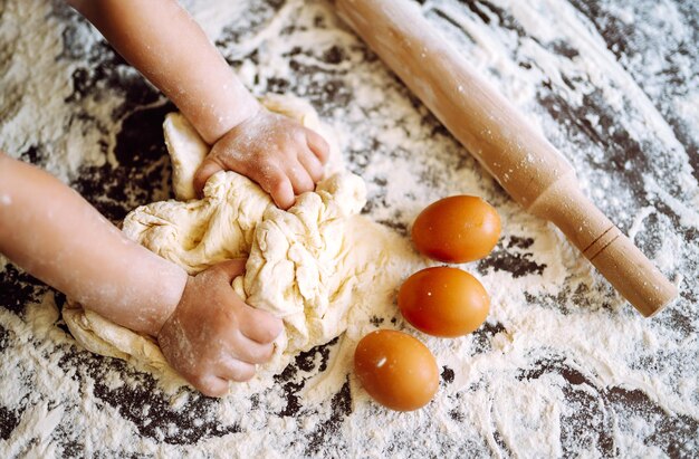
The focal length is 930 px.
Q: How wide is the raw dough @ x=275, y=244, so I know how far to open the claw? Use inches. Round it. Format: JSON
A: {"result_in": 9}
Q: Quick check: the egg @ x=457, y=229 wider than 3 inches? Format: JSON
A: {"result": false}
